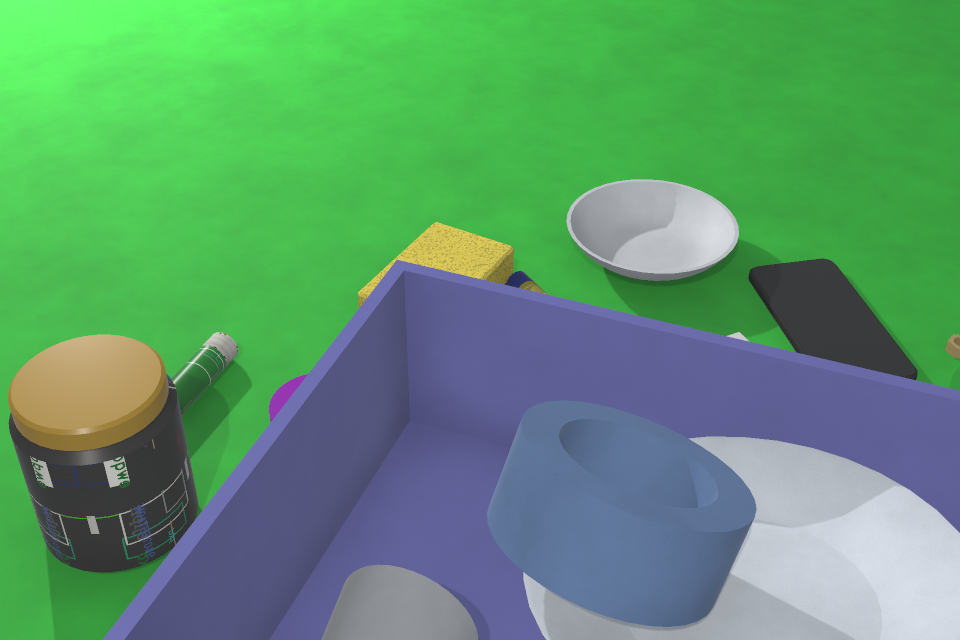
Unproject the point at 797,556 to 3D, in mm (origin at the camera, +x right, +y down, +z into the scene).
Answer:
(154, 115, 585)

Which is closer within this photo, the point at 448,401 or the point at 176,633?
the point at 176,633

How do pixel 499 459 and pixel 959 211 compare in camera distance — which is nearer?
pixel 499 459

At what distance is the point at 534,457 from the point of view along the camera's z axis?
513 mm

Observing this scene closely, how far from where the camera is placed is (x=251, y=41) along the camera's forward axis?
121.4cm

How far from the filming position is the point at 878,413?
0.630 m

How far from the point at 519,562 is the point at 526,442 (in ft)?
0.169

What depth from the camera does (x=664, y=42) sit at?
1218 millimetres

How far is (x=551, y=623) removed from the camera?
20.75 inches

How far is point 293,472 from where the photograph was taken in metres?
0.611

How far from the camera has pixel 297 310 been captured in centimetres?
86.1

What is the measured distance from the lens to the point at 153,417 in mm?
628

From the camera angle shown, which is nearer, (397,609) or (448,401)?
(397,609)

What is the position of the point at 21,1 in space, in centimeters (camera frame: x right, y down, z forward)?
(-49.1, -34.1, 128.9)

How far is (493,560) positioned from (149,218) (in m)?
0.445

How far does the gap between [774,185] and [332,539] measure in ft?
1.686

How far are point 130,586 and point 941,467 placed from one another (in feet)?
1.452
